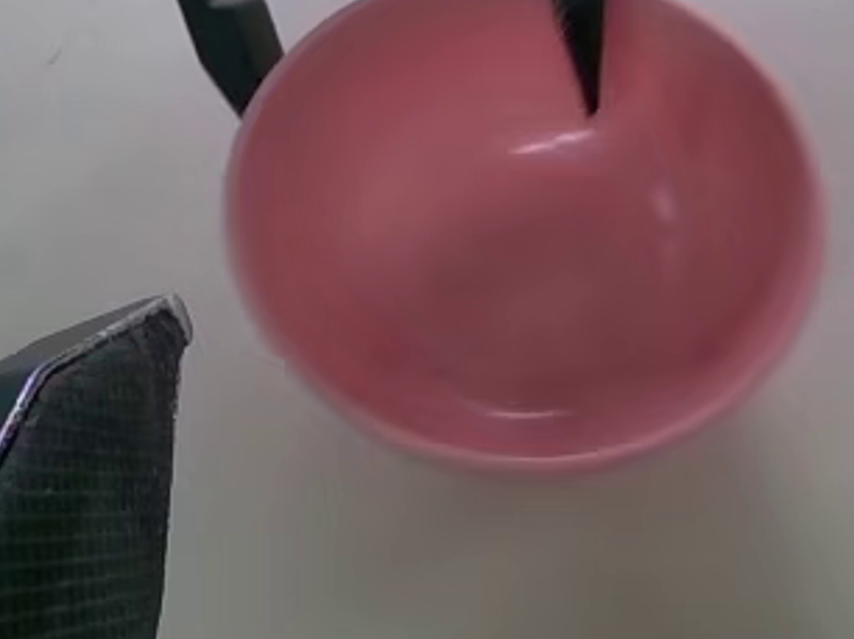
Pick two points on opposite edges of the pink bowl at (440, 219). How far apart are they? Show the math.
Physical size ~ 12.5 cm
Edge pixels: (227, 219), (821, 219)
Apparent size = 821 - 227 = 594 px
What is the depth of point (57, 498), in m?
0.075
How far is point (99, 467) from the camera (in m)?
0.082
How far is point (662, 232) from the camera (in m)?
0.272
